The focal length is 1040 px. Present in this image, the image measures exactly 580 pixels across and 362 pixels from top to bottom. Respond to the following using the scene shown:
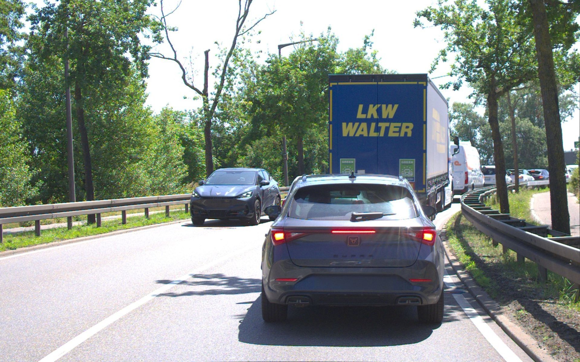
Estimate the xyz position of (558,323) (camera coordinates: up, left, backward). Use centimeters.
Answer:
(-128, -238, -911)

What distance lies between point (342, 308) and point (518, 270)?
213 inches

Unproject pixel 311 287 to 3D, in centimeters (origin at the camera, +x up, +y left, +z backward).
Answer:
(-95, -21, -897)

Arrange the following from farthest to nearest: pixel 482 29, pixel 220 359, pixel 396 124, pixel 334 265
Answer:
pixel 396 124 → pixel 482 29 → pixel 334 265 → pixel 220 359

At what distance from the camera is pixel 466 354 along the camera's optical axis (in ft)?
27.6

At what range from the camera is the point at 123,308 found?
11.2m

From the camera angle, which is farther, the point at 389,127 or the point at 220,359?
the point at 389,127

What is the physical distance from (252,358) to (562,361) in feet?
7.96

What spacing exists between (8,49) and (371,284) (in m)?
45.4

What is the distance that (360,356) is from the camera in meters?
8.40

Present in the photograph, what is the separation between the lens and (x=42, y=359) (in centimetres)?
814

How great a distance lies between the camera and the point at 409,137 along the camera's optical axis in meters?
26.7

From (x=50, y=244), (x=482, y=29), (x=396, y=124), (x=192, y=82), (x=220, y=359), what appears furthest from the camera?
(x=192, y=82)

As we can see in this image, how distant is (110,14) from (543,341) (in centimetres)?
2036

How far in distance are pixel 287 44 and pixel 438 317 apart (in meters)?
49.4

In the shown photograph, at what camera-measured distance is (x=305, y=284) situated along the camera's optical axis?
29.7 ft

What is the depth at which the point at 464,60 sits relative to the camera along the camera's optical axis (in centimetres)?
2599

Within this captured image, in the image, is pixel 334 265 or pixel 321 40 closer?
pixel 334 265

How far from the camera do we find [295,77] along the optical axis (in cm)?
5087

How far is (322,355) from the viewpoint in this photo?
327 inches

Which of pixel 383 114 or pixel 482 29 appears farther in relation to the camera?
pixel 383 114

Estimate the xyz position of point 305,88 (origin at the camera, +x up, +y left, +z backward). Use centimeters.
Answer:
(417, -81, -4887)

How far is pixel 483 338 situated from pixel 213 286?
4.99 metres
